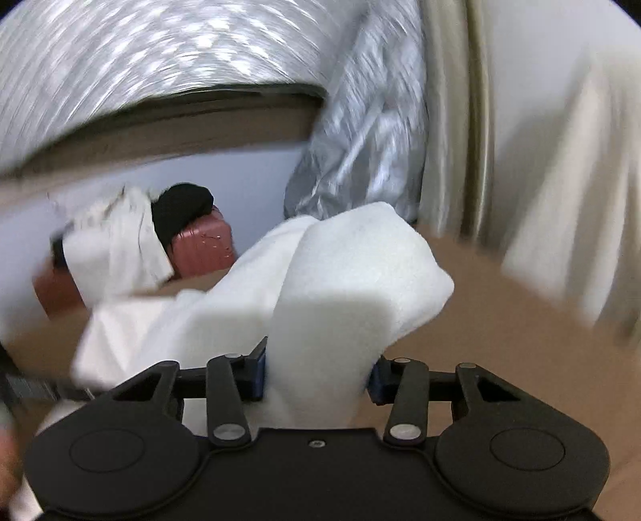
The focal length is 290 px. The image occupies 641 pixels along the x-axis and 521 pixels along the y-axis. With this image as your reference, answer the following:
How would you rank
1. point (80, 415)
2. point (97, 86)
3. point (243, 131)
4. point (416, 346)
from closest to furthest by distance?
1. point (80, 415)
2. point (416, 346)
3. point (97, 86)
4. point (243, 131)

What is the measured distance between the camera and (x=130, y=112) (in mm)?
508

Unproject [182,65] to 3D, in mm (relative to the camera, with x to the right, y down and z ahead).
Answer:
(-310, -484, 495)

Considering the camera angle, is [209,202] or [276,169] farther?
[276,169]

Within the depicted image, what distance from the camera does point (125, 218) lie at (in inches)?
17.97

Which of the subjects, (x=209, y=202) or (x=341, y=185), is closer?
(x=209, y=202)

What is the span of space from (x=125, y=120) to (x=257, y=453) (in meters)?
0.779

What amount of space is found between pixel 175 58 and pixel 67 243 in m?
0.467

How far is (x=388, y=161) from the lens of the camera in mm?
904

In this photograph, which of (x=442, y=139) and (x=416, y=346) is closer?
(x=416, y=346)

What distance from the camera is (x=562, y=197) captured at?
0.507 meters

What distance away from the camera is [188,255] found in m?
0.537

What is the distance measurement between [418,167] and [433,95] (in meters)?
0.266

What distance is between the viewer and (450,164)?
895 millimetres

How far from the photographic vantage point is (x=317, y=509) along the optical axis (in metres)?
0.037

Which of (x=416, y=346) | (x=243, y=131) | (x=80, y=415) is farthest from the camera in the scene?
(x=243, y=131)

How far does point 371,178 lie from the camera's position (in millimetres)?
915

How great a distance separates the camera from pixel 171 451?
4.6 cm

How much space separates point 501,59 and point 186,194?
118.2 cm

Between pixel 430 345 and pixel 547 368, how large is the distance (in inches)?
6.39

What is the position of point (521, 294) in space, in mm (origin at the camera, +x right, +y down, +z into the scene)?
(334, 27, 406)

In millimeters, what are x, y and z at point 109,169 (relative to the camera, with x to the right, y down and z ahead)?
(-562, -295, 618)

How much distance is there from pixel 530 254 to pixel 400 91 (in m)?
0.636
